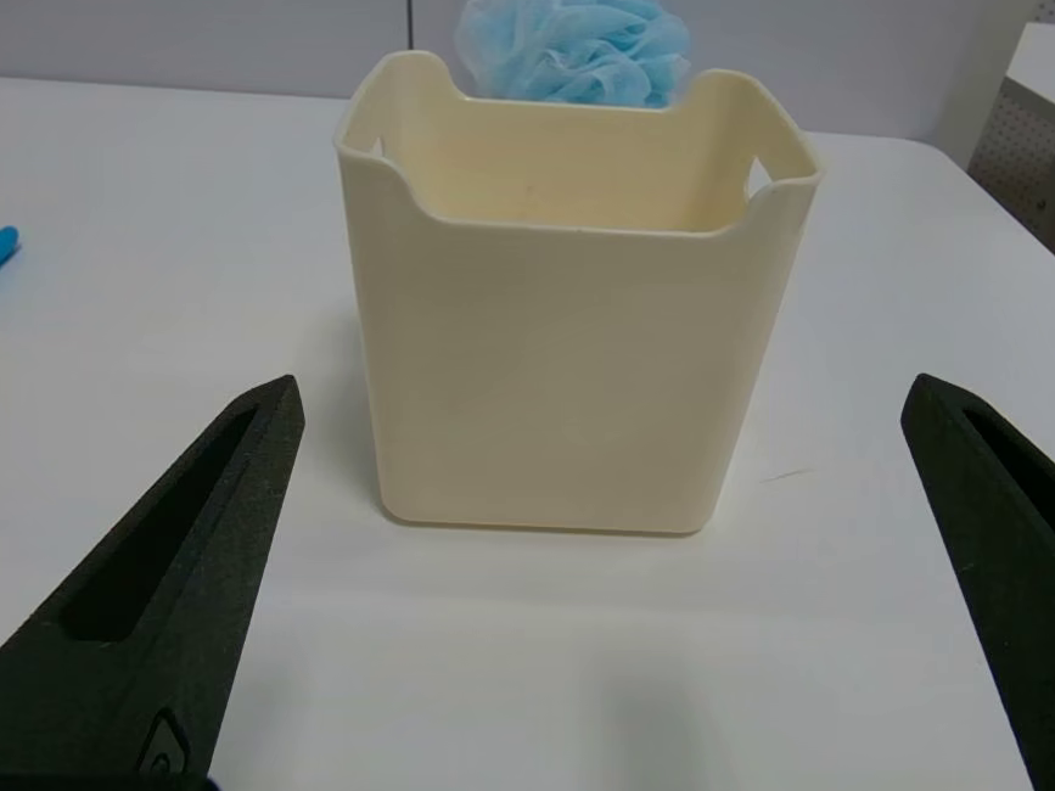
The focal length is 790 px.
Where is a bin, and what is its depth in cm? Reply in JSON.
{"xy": [562, 368], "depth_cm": 21.1}
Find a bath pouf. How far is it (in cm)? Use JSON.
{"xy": [574, 46], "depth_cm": 44.8}
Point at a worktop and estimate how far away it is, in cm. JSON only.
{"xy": [111, 234], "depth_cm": 41.1}
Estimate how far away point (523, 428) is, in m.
0.227
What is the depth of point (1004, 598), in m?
0.090
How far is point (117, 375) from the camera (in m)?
0.316
